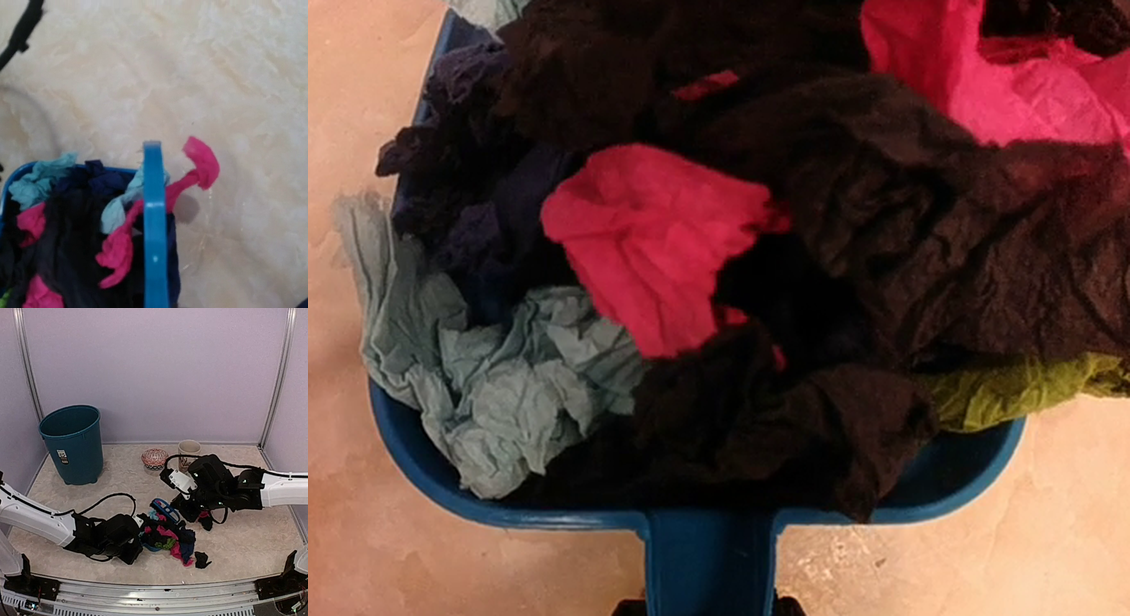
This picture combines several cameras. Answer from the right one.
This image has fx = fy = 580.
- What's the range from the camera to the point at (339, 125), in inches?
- I'd estimate 4.5 in.
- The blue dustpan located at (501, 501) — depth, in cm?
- Estimated at 8.1 cm.
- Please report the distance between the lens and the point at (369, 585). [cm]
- Roughly 9.5 cm from the viewpoint.
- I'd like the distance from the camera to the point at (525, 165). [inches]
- Looks like 3.1 in.
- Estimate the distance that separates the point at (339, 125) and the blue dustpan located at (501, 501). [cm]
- Approximately 10.0 cm.
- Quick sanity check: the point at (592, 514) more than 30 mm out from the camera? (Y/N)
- Y.
